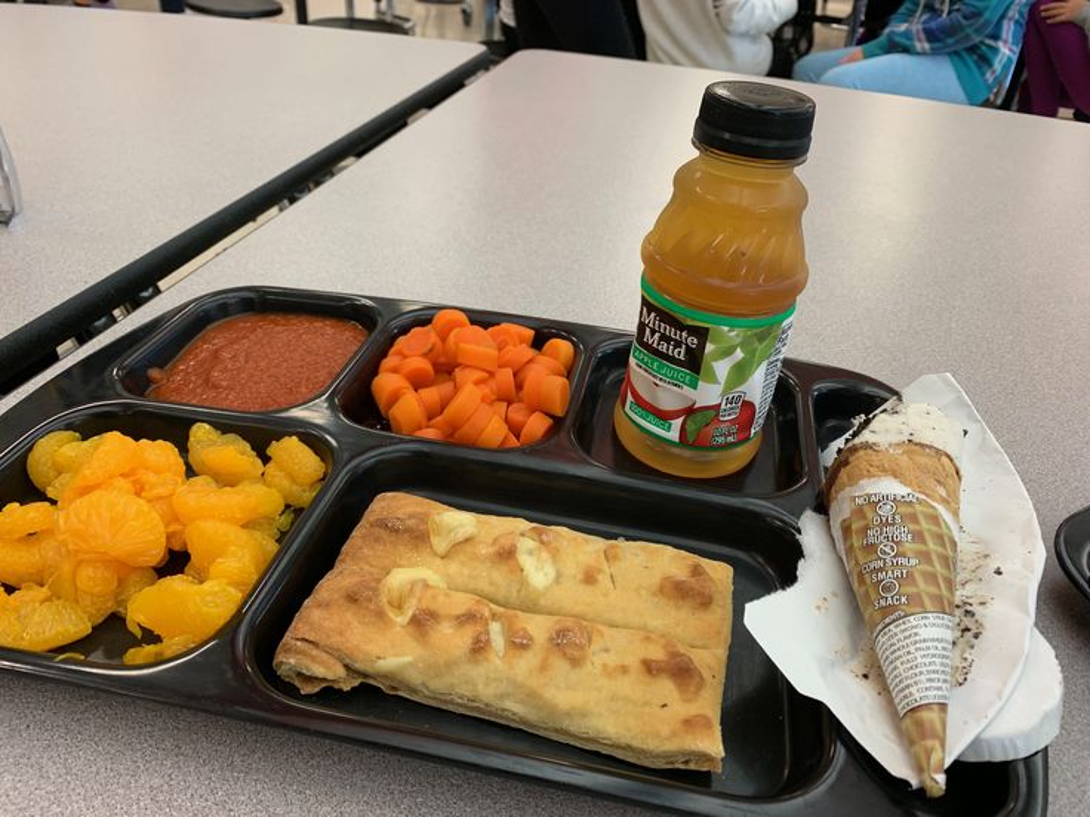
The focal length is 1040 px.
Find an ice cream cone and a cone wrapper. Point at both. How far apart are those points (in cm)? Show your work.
Ice cream cone: pixel (904, 573), depth ≈ 34.3 cm
Cone wrapper: pixel (976, 609), depth ≈ 34.7 cm
Difference in the image plane ≈ 2.9 cm
Depth difference = 34.7 − 34.3 = 0.4 cm
Distance = √(difference in the image plane² + depth difference²) = √(2.9² + 0.4²) = 2.9 cm
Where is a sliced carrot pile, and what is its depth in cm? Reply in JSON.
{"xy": [474, 382], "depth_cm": 45.9}
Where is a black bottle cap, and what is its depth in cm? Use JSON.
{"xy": [754, 120], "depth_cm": 34.4}
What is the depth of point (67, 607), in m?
0.35
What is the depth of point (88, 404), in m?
0.43
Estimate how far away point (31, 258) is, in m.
0.55
